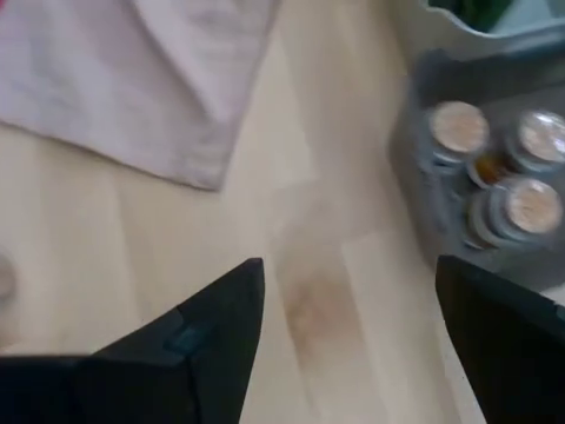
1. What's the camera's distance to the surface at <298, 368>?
25.0 cm
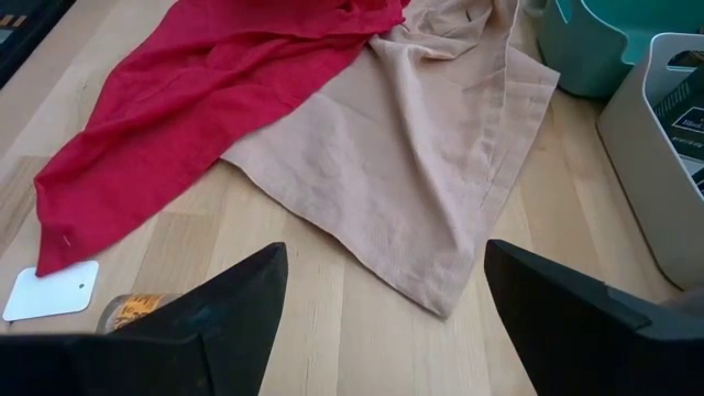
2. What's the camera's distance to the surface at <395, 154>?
30.4 cm
